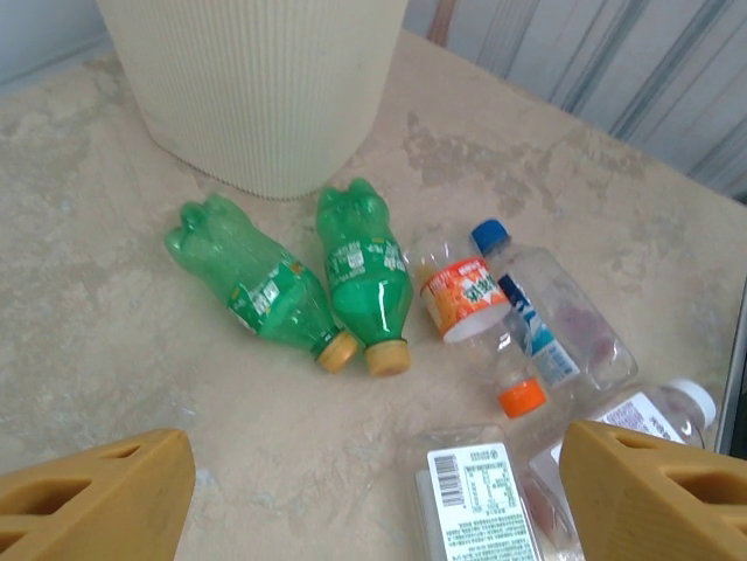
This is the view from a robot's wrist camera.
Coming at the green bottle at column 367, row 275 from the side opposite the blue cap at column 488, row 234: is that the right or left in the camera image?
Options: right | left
left
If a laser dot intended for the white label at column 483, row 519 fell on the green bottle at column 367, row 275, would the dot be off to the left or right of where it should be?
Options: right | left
left
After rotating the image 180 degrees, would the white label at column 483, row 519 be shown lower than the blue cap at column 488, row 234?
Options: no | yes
no
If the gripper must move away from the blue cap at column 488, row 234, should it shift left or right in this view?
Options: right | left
left
